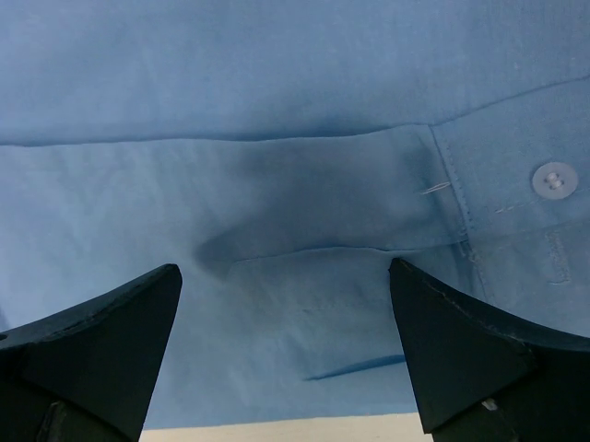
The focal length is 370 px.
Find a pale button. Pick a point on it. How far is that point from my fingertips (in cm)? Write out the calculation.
Where the fingertips would meet: at (284, 270), depth ≈ 14.9 cm
Pale button: at (554, 179), depth ≈ 13.8 cm
Ahead = object depth - fingertip depth = 13.8 - 14.9 = -1.1 cm
Right of the fingertips ≈ 10.4 cm
Down from the fingertips ≈ -3.6 cm
Total distance = √(ahead² + right² + down²) = √((-1.1)² + 10.4² + (-3.6)²) = 11.1 cm
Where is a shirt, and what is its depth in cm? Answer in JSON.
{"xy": [275, 147], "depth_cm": 15.4}
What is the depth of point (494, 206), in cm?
14.5
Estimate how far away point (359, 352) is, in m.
0.176
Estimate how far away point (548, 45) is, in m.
0.127
